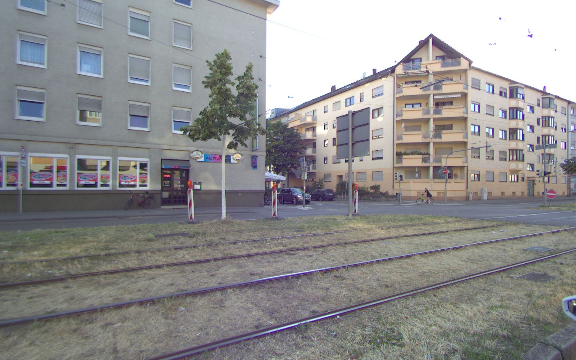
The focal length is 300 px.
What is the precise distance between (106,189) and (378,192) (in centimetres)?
2868

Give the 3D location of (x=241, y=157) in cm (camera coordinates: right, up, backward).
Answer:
(-355, 174, -2137)

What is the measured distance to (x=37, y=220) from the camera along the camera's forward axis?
11.8 m

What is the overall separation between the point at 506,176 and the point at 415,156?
16.0 metres

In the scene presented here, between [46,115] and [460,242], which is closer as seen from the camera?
[460,242]

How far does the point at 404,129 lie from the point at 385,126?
345cm

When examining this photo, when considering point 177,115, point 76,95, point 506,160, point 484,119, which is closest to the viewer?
point 76,95

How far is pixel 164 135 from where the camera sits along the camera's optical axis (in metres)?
18.7

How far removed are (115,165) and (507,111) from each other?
50.2 meters

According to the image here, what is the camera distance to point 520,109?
43.2 meters

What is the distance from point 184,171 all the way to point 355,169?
29224mm

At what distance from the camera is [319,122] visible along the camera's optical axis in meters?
51.1

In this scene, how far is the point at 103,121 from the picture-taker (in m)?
17.0

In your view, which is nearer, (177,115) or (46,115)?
(46,115)

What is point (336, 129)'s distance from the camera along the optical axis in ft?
42.8

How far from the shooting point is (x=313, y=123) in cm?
5244

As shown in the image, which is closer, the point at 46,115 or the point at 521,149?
the point at 46,115

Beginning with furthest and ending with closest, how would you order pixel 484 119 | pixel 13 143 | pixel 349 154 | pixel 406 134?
pixel 484 119, pixel 406 134, pixel 13 143, pixel 349 154

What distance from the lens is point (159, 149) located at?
732 inches

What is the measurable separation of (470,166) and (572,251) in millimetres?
34803

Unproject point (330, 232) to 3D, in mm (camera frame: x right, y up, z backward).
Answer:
(1173, -1413, -8570)

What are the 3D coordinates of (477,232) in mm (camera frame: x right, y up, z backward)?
(5686, -1478, -8983)

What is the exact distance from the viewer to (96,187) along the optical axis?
667 inches
